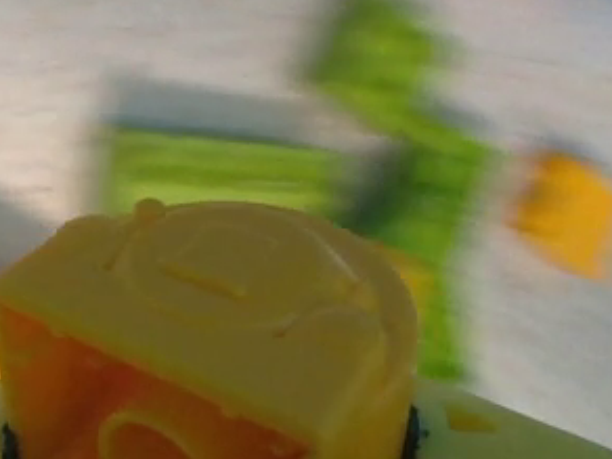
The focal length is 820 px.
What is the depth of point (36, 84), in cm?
19.8
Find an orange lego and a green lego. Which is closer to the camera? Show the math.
Orange lego: pixel (573, 216), depth ~ 27.7 cm
Green lego: pixel (374, 66), depth ~ 22.2 cm
Comparison: 22.2 < 27.7
Answer: green lego
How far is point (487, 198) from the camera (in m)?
0.277
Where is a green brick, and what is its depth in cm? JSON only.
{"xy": [172, 168], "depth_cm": 19.7}
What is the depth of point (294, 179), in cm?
21.4
